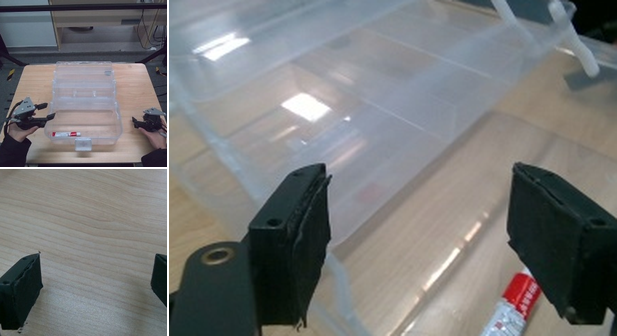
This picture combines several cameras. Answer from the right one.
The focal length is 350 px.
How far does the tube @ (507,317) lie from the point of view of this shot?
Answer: roughly 9.0in
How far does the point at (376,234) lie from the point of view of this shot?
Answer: roughly 11.8in
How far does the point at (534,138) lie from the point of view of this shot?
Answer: roughly 15.1in
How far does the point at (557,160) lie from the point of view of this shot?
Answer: roughly 14.1in
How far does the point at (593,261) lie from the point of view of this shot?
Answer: roughly 2.9in
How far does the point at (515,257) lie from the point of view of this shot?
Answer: roughly 11.2in
